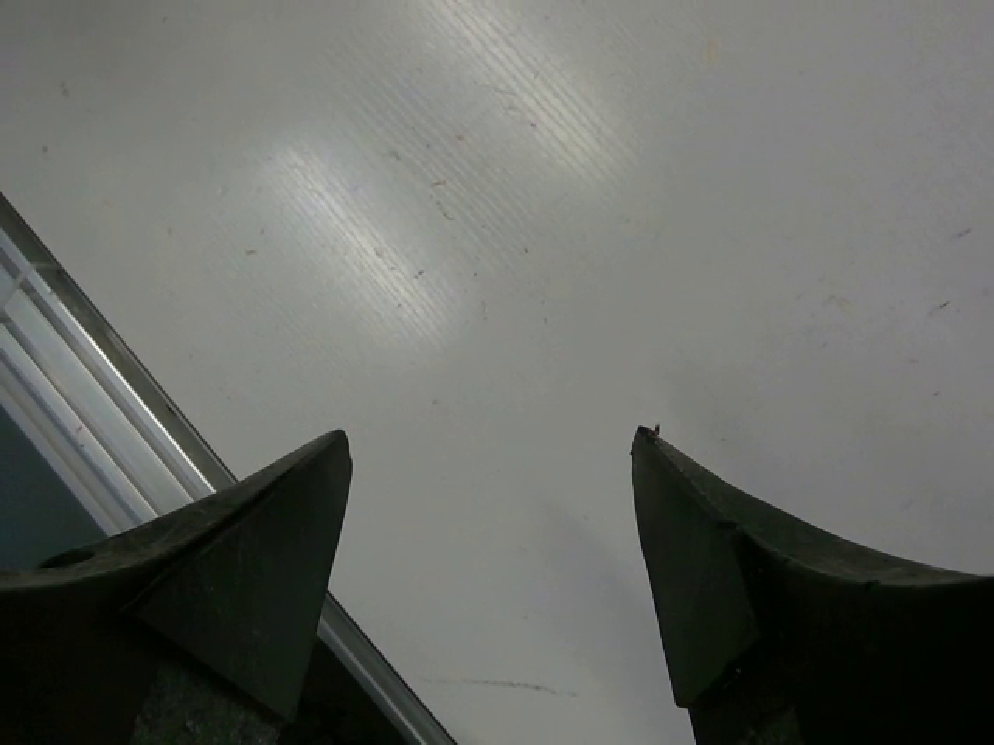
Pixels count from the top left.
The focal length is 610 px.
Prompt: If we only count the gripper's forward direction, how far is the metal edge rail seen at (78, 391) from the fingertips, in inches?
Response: Something like 6.5 in.

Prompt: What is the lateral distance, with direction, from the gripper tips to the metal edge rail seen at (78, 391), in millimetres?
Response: 286 mm to the left.

